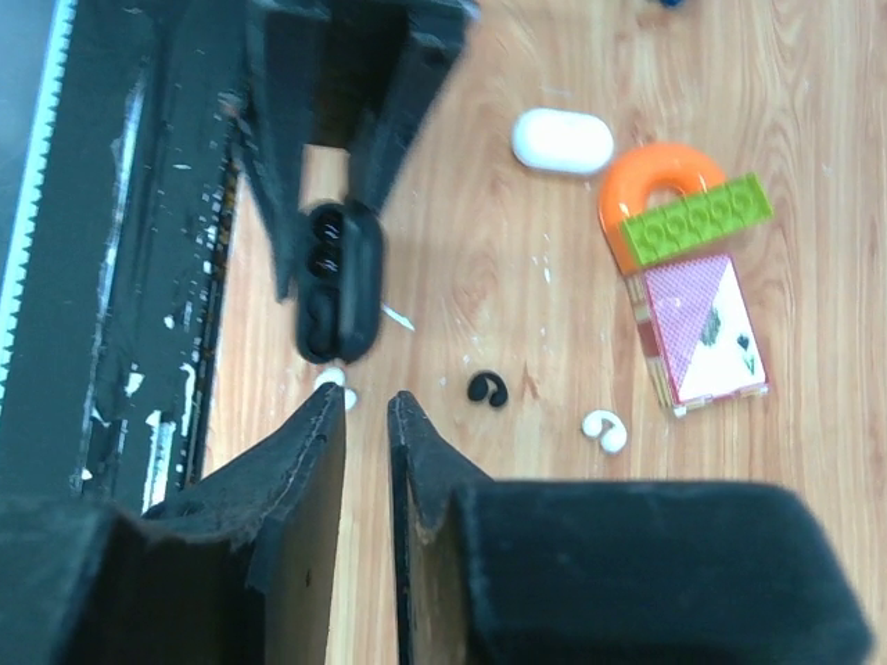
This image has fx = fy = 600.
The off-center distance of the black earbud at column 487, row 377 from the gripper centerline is 69 millimeters to the right.
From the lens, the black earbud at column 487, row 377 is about 383 millimeters away.
